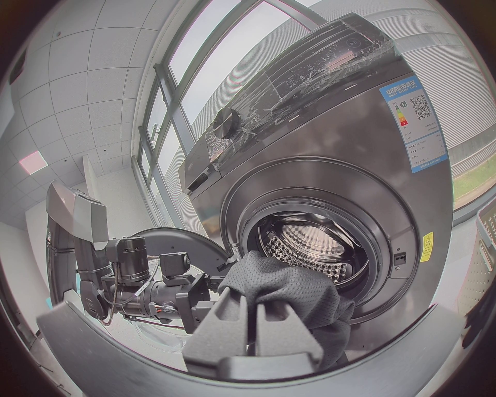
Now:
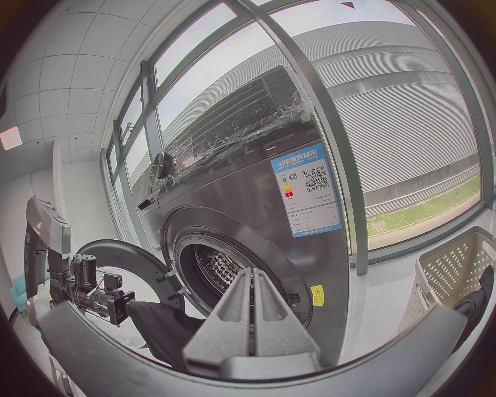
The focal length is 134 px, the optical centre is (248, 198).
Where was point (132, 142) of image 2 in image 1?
[161, 142]
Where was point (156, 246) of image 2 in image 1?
[213, 230]
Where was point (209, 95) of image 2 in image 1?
[235, 78]
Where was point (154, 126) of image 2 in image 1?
[181, 121]
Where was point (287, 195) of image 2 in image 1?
[402, 123]
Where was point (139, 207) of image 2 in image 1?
[190, 189]
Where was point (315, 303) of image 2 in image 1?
[422, 259]
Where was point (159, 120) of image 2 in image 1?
[186, 115]
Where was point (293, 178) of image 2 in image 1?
[403, 106]
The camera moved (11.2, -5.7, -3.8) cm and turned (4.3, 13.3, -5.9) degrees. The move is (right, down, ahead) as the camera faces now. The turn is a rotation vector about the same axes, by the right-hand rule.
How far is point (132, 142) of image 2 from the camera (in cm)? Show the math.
In image 1: (161, 142)
Lens distortion: too large to triangulate
Depth by eye ≈ 162.1 cm
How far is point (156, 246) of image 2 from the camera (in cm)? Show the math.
In image 1: (213, 230)
Lens distortion: too large to triangulate
Depth by eye ≈ 40.1 cm
